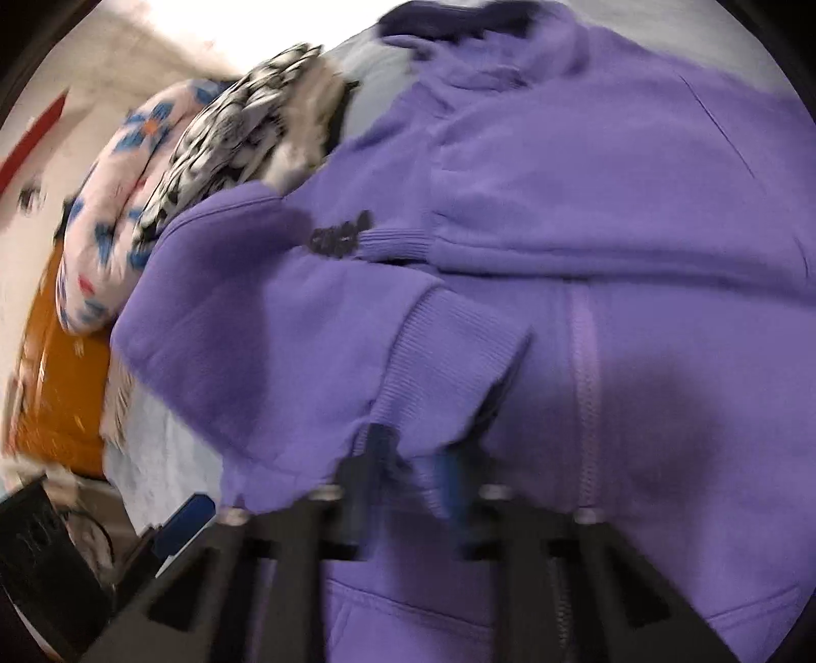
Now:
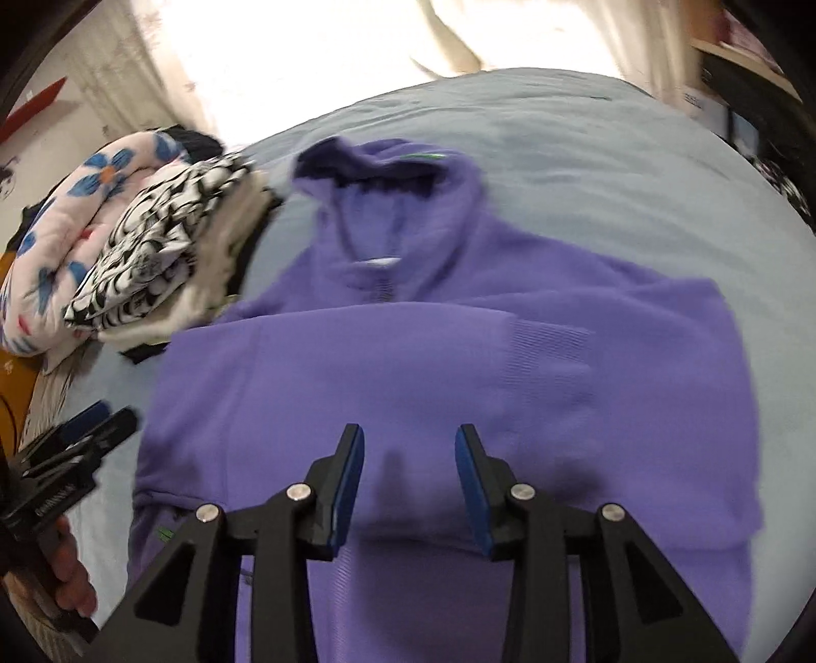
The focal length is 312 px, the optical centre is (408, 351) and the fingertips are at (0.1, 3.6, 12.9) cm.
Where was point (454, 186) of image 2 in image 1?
[552, 19]
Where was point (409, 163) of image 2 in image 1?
[502, 4]
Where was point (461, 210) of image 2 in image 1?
[570, 29]
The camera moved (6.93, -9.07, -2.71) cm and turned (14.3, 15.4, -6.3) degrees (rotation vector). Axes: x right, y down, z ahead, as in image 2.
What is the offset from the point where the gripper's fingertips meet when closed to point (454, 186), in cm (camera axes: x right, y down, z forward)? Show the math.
In image 1: (552, 19)
Lens distortion: too large to triangulate
Depth ≈ 25.9 cm
Right of the camera ≈ 4.3 cm
Down from the camera ≈ -15.2 cm
From the fingertips = (right, down, depth) − fingertips = (4.3, -15.2, 25.9) − (0.1, 3.6, 12.9) = (4.2, -18.8, 13.0) cm
Between the fingers? no
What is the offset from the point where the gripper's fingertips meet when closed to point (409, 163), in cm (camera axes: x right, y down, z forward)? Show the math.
In image 1: (502, 4)
Lens distortion: too large to triangulate
Depth ≈ 27.1 cm
Right of the camera ≈ 0.0 cm
Down from the camera ≈ -18.7 cm
From the fingertips = (right, down, depth) − fingertips = (0.0, -18.7, 27.1) − (0.1, 3.6, 12.9) = (-0.1, -22.3, 14.2) cm
Between the fingers? no
